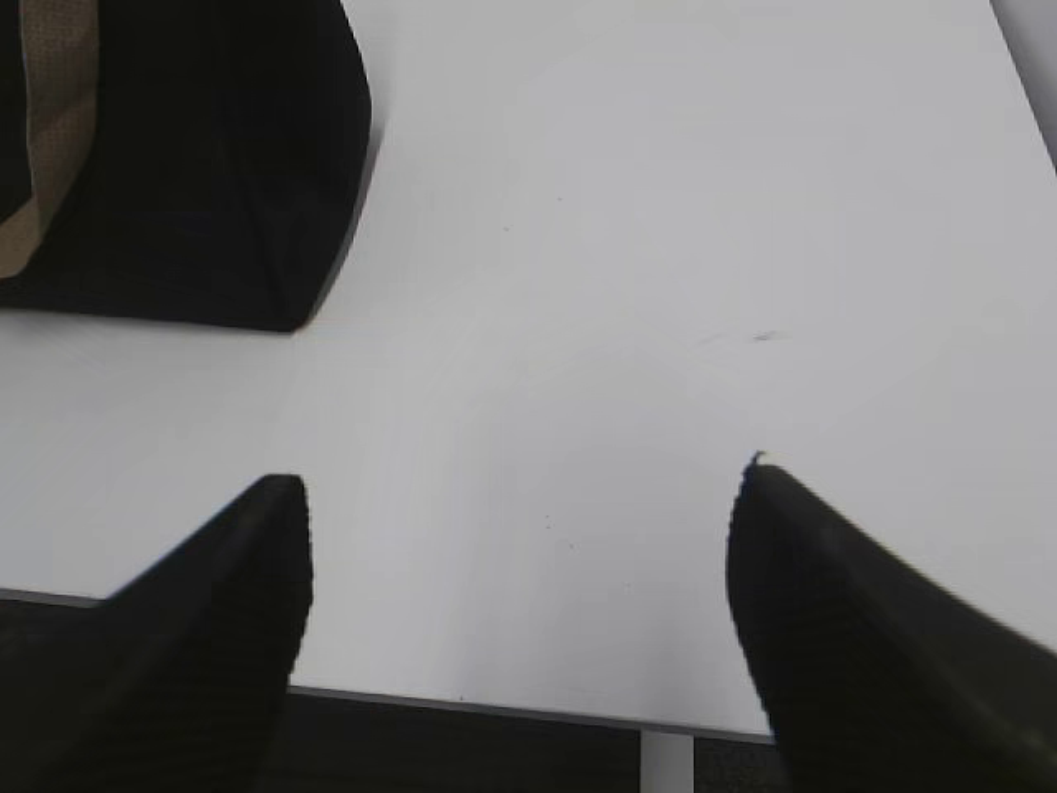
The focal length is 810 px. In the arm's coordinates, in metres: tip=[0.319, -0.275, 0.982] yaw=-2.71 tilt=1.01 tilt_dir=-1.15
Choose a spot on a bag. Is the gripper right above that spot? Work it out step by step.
Bag: at (200, 166)
Where the gripper would land: (506, 758)
Error right in the picture ≈ -0.126 m
Error up in the picture ≈ 0.209 m
Picture right, in the arm's axes = (cos(yaw), sin(yaw)) = (cos(-2.71), sin(-2.71)) = (-0.908, -0.418)
Picture up, in the arm's axes = (-sin(yaw), cos(yaw)) = (0.418, -0.908)
Move = error right * picture right + error up * picture up = -0.126 * (-0.908, -0.418) + 0.209 * (0.418, -0.908) = (0.202, -0.137) m
New position = tip + move = (0.319, -0.275) + (0.202, -0.137) = (0.521, -0.412) m
Distance to move = sqrt(0.202^2 + (-0.137)^2) = 0.244 m
Lined up (within 0.02 m)? 0.244 >= 0.02, so no
